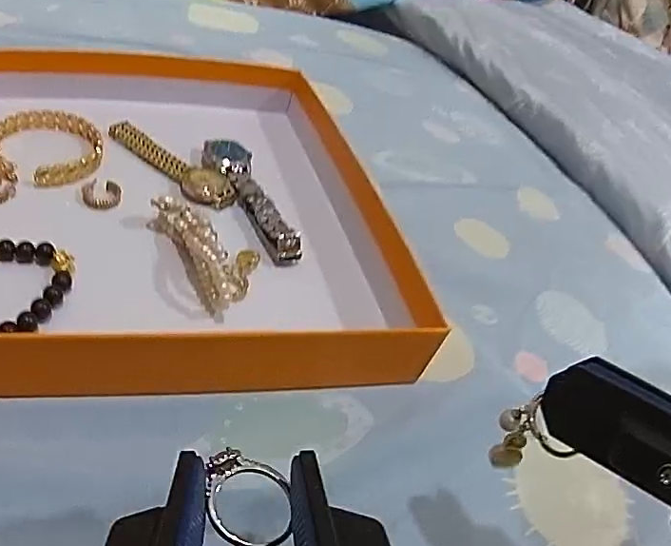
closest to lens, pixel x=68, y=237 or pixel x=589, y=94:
pixel x=68, y=237
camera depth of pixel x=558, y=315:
30.0 cm
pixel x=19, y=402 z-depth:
16.3 cm
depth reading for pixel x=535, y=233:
35.9 cm
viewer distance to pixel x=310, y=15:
54.8 cm
